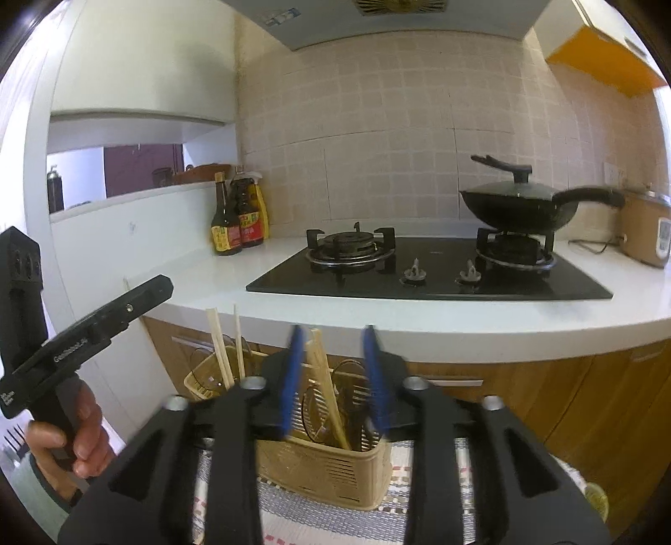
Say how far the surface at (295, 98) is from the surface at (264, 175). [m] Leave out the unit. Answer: 0.328
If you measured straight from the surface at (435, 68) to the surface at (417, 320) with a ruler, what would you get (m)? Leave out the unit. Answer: 0.838
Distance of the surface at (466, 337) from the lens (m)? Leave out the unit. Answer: 0.287
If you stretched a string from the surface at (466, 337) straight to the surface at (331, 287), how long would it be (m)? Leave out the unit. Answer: 0.245
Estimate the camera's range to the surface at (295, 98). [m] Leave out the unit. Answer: 0.795
